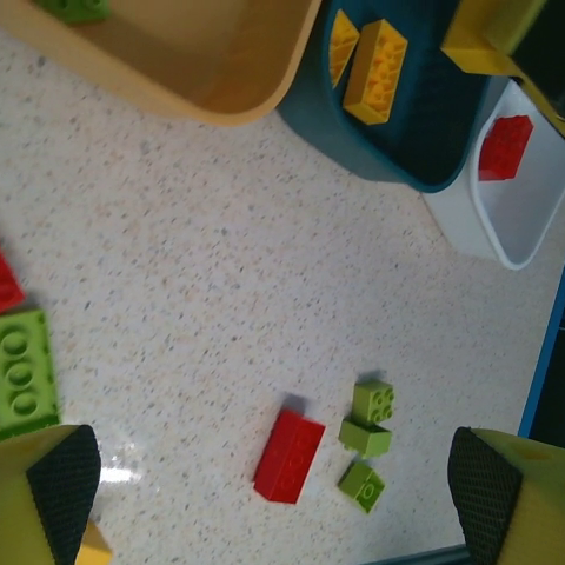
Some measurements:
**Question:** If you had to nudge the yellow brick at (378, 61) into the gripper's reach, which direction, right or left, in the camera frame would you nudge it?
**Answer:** left

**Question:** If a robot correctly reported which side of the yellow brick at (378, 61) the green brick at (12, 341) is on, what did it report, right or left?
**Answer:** left

